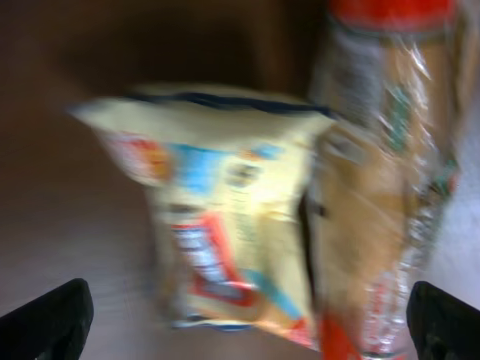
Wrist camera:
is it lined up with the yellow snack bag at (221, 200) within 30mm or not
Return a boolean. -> True
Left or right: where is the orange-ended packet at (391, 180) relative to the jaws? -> Right.
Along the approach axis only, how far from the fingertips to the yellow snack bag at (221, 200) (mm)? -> 70mm.
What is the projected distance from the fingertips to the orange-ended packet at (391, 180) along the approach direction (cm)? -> 5.3cm.
